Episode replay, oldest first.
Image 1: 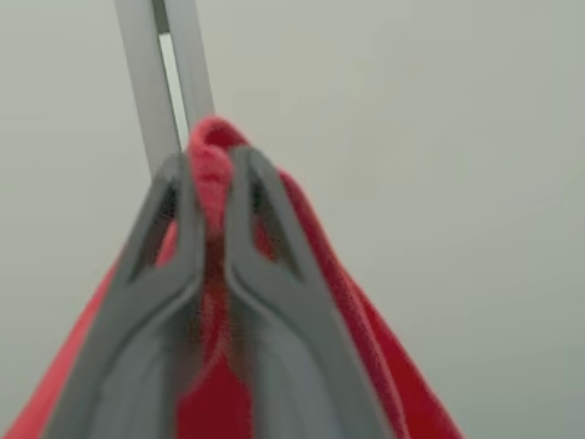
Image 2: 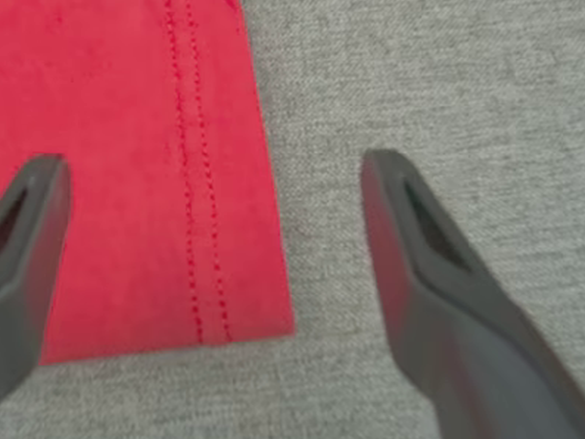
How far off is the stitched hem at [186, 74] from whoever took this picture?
Looks like 15.7cm.
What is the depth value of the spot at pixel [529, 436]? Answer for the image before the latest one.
83.7cm from the camera.
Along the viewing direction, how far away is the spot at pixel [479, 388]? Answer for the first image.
About 82.6cm.
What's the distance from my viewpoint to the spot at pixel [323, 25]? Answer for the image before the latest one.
Looks like 72.3cm.
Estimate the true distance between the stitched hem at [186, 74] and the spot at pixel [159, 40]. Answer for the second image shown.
Best guess: 1.1cm.
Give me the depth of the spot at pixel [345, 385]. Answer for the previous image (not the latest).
Its depth is about 7.2cm.
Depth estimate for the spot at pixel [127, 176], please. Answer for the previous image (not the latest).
I'd estimate 78.0cm.
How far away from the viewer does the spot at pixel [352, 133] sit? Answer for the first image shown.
It's about 75.5cm away.
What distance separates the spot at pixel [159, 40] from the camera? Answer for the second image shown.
It's roughly 15.9cm from the lens.
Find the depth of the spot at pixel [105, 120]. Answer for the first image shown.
It's roughly 76.1cm from the lens.
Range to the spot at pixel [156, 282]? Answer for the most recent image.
Depth: 14.9cm.
